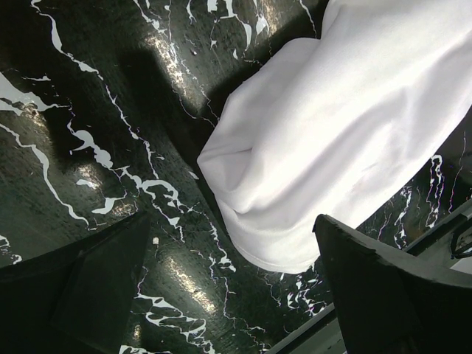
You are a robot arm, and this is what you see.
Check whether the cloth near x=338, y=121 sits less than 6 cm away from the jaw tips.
nope
